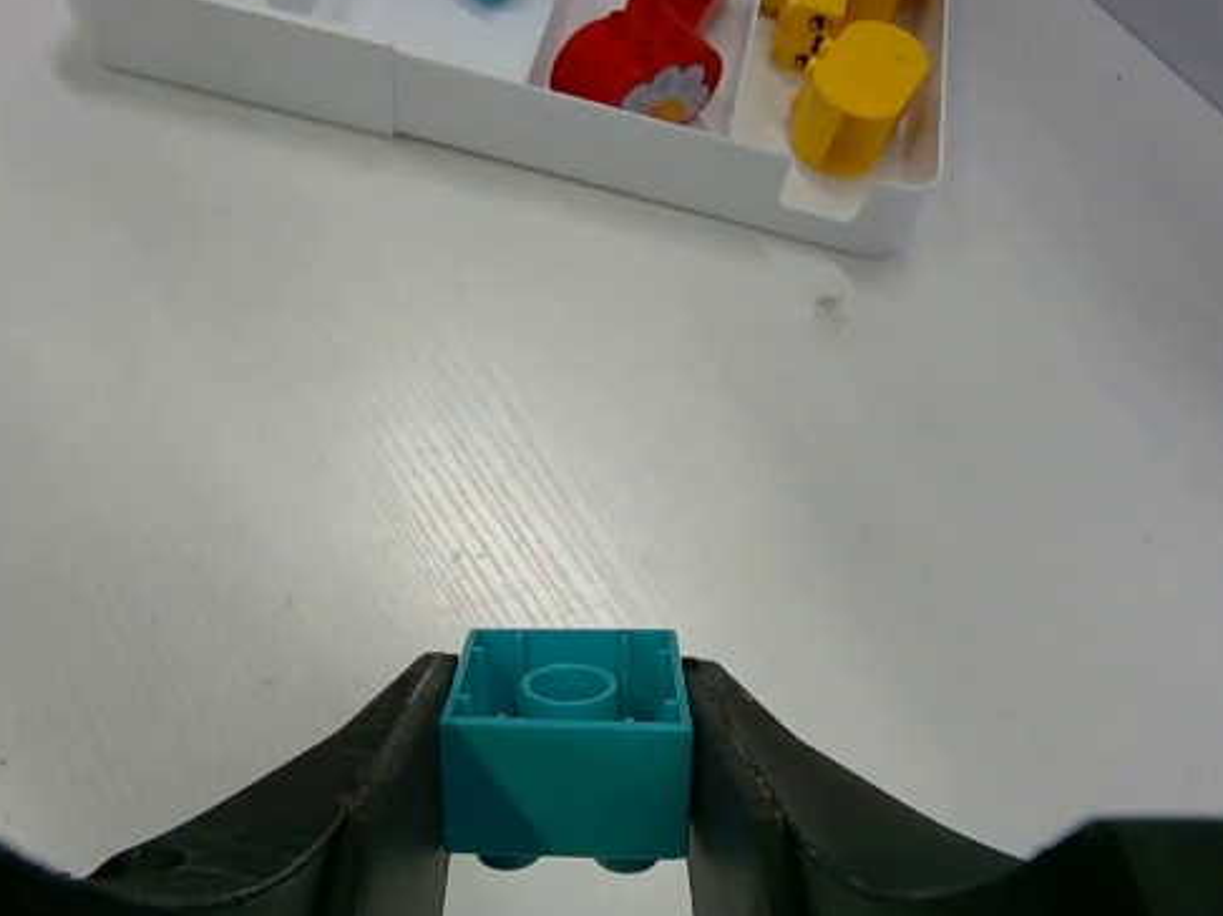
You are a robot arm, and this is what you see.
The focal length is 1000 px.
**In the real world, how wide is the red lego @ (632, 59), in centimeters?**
approx. 6.2 cm

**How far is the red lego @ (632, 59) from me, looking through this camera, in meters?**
approx. 0.369 m

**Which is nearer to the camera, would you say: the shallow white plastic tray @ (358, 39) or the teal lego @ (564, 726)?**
the teal lego

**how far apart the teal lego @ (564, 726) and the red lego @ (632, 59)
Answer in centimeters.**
approx. 31.9 cm

